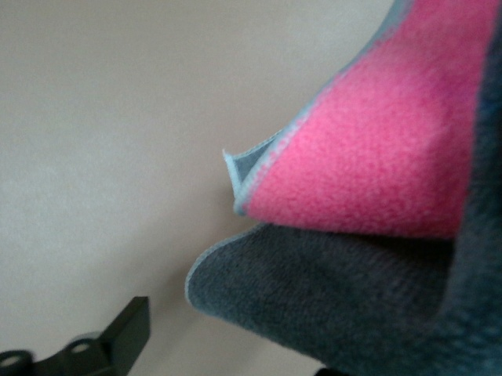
Q: Does the end effector need a leftward or rightward shift to align with the towel at (369, 298)?
Options: right | left
A: right
Q: In the wrist-mounted camera's picture, how far above or below the tool's aim does the towel at (369, 298) appear?
Options: down by 3.9 cm | up by 3.9 cm
A: up by 3.9 cm
